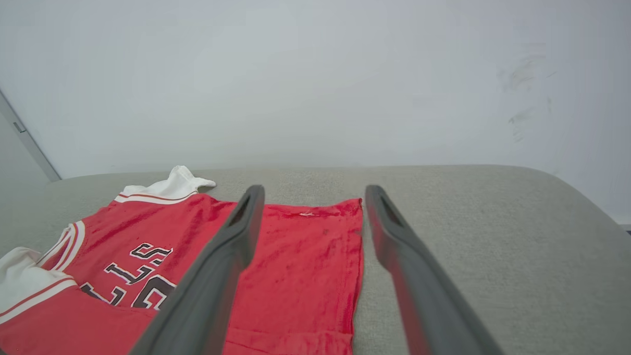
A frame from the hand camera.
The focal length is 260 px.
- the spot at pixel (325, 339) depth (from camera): 20.8 cm.
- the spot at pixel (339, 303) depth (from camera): 23.0 cm.
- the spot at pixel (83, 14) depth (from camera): 56.2 cm.
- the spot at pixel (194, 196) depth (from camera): 37.2 cm.
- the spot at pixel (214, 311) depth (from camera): 6.1 cm.
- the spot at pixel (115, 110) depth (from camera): 68.4 cm.
